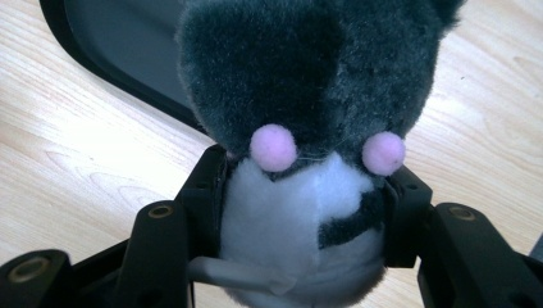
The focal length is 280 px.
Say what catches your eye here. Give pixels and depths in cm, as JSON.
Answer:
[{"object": "plush toy", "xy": [301, 193], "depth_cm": 6.6}]

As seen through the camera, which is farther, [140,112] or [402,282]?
[402,282]

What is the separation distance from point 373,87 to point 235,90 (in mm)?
31

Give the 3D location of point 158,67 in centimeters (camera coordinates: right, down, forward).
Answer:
(-10.3, -8.0, 25.4)

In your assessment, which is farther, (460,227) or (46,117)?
(46,117)

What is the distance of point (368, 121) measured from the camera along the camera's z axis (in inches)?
2.53

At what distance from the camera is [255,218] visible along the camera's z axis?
2.83 inches

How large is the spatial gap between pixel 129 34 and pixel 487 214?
388 mm

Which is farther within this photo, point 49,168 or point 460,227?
point 49,168

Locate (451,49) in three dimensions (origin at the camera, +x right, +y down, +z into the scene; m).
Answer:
(0.171, -0.099, 0.259)

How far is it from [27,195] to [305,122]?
322 mm

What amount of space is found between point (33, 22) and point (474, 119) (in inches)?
16.58

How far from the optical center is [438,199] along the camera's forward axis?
276mm

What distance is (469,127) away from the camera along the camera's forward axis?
10.58 inches

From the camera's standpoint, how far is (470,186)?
27.6 cm

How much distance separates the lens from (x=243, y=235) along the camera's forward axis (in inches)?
2.92

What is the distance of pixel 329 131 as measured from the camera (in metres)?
0.063

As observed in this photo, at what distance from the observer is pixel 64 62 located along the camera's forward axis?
0.834 feet
